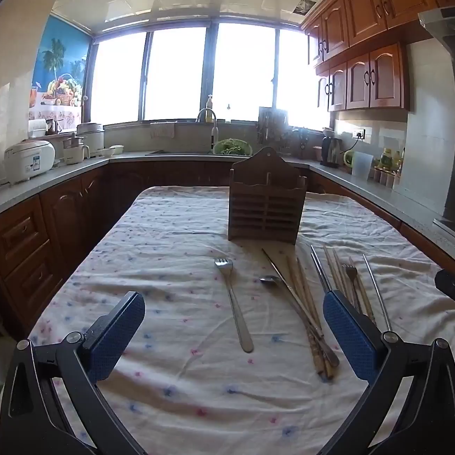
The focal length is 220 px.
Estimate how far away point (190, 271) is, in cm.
32.4
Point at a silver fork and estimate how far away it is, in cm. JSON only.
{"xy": [224, 264], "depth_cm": 32.8}
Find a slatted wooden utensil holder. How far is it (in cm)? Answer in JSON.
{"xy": [267, 188], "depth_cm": 38.5}
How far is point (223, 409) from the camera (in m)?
0.139
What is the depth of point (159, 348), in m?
0.194
